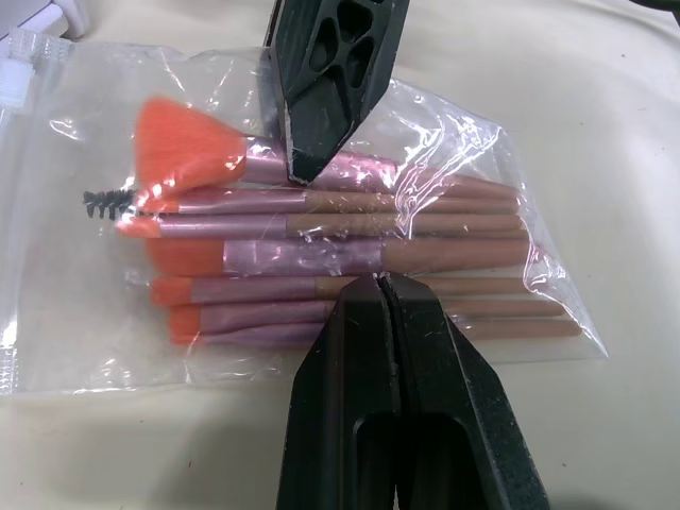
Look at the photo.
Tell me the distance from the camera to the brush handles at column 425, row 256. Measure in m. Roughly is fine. 0.11
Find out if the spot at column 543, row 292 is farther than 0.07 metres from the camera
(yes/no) yes
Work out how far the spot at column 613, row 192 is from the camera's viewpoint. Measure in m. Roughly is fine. 0.14
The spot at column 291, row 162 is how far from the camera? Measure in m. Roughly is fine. 0.10
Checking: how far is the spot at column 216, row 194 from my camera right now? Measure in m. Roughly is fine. 0.10
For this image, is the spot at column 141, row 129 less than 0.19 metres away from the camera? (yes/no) yes
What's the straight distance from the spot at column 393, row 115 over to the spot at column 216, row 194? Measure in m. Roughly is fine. 0.06
